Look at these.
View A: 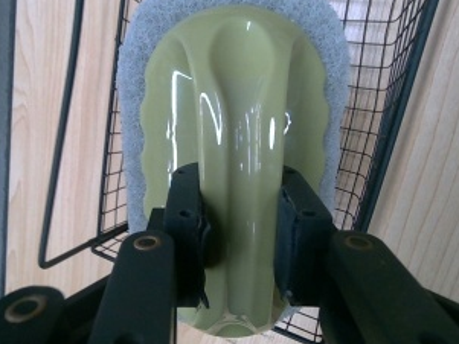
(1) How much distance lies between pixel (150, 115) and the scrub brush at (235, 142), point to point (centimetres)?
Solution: It comes to 3.3 cm.
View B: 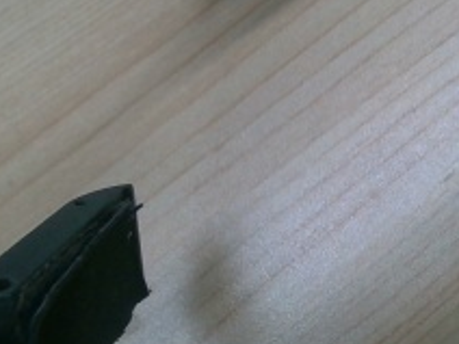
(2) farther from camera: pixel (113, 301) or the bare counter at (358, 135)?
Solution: Probably the bare counter at (358, 135).
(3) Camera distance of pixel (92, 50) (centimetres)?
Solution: About 14.9 cm from the camera.
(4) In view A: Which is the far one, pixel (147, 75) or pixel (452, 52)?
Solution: The more distant is pixel (452, 52).
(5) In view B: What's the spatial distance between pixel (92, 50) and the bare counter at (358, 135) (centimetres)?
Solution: Just about 8.4 cm.
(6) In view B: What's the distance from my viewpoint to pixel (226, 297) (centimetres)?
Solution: It's 11.8 cm away.
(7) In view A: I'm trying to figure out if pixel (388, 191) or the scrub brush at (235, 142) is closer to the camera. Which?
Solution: the scrub brush at (235, 142)
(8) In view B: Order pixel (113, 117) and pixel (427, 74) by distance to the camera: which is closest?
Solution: Looks like pixel (427, 74).
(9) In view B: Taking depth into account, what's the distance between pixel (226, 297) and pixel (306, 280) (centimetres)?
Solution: I'd say 2.0 cm.
